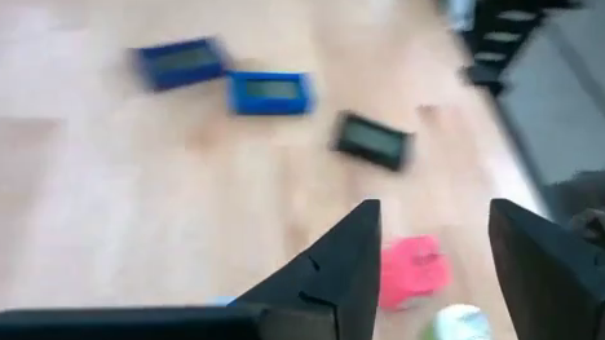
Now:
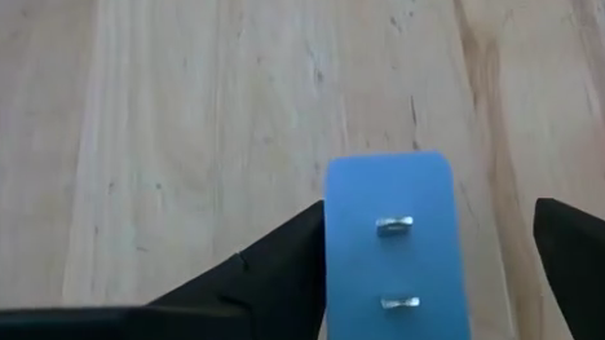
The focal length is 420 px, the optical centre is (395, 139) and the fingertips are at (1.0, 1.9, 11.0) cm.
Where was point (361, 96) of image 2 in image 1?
[222, 265]
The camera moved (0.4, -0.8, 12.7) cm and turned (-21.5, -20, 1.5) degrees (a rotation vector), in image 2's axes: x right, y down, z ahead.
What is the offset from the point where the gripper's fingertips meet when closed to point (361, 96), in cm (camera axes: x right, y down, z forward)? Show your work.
Match in image 1: (222, 265)
Lens distortion: small
Corrected for the turn = (222, 265) rotated by (21.5, 20, -1.5) degrees = (383, 101)
Parallax in x = 383 − 361 = 22 px
Pixels from centre = 383 − 395 = -12 px
Depth = (focal length × move right − pixels from centre × move ahead) ÷ parallax = (420 × 0.4 − (-12) × 12.7) ÷ 22 = (168 − (-152.4)) ÷ 22 = 320.4 ÷ 22 = 14.6 cm
Right of the camera = (x − centre x) × depth ÷ focal length = (361 − 395) × 14.6 ÷ 420 = -1.2 cm
Down from the camera = (y − centre y) × depth ÷ focal length = (96 − 139) × 14.6 ÷ 420 = -1.5 cm
From the fingertips = (right, down, depth) − fingertips = (-1.2, -1.5, 14.6) − (1.0, 1.9, 11.0) = (-2.2, -3.4, 3.6) cm
Between the fingers? no
